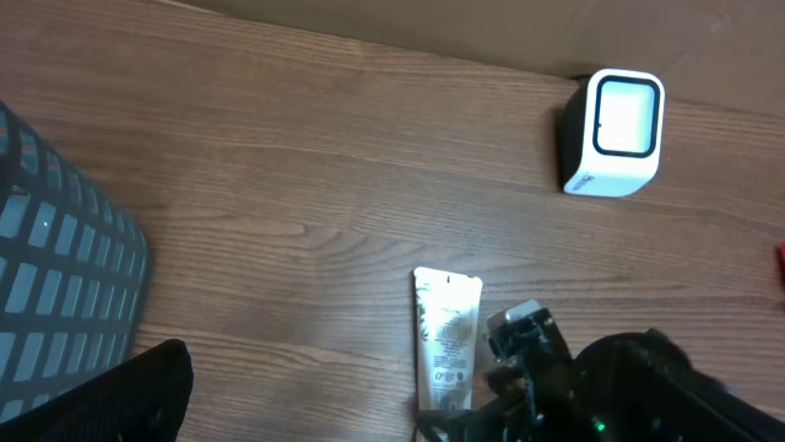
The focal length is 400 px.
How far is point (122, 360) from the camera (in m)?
0.36
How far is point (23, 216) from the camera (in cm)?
21.1
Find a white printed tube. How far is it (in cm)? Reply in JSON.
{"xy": [448, 290], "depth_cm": 42.2}
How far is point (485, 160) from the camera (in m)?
0.48
